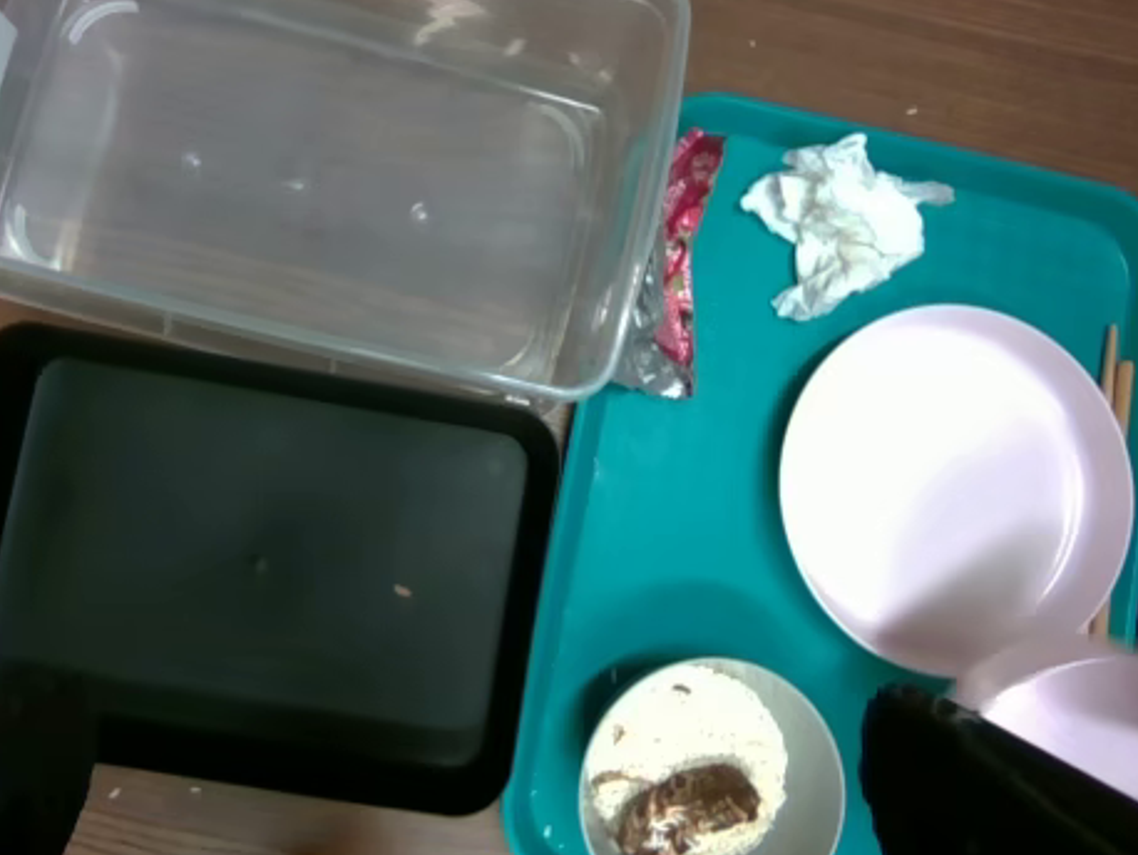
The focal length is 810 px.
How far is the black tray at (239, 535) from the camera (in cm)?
38.8
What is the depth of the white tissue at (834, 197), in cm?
41.0
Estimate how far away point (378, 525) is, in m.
0.40
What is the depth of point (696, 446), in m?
0.42
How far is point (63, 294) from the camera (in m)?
0.40
